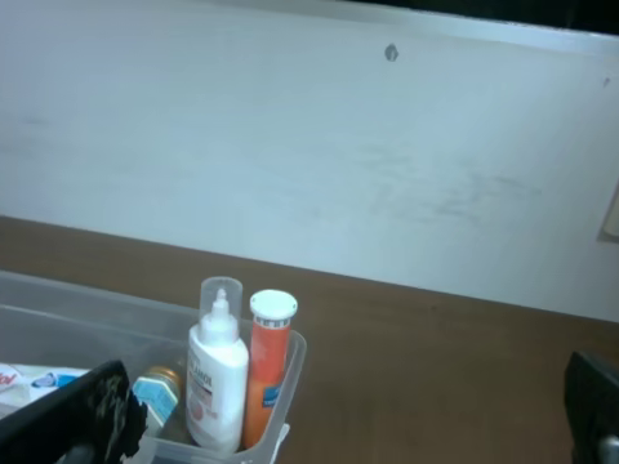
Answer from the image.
Input: Could you estimate how far point x=96, y=279 is from the camera? Round it.
Output: 23 inches
Input: Say which is nearer to the lens: point x=375, y=335 or point x=99, y=125.
Output: point x=375, y=335
Input: What's the depth of point x=448, y=240 in this frame? Round it.
Output: 24 inches
Input: the depth at point x=280, y=190? Round it.
Output: 25 inches
Input: From the camera, how far is point x=387, y=125? Round it.
Output: 22 inches
Input: What's the distance from my viewpoint to point x=324, y=328? Round it.
Output: 21 inches
